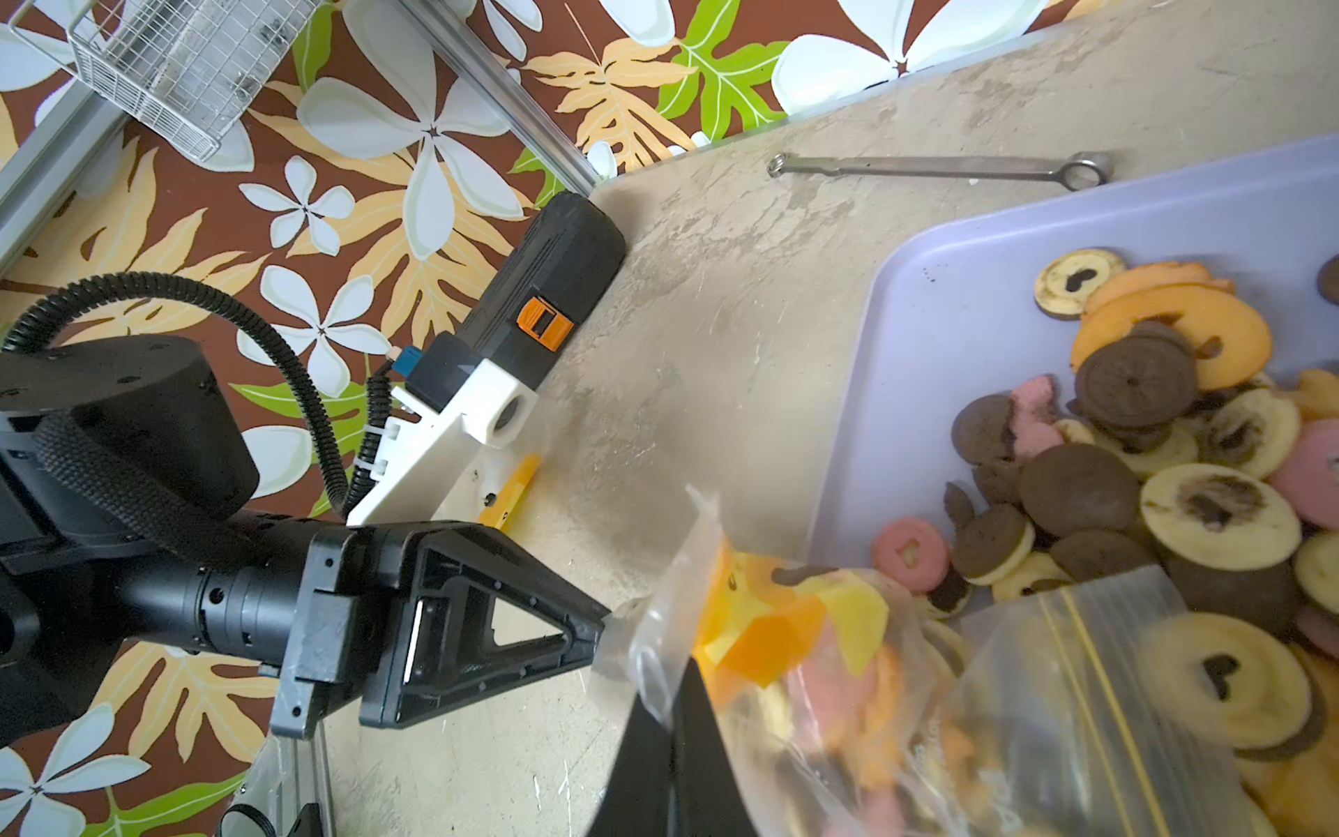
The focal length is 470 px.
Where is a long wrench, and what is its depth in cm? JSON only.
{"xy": [1081, 172], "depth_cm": 22.4}
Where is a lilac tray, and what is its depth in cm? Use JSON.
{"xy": [959, 338], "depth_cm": 23.4}
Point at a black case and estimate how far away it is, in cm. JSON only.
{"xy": [565, 263], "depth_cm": 47.9}
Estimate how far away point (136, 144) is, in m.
0.443
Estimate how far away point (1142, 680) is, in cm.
12.0
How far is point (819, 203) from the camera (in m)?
0.351
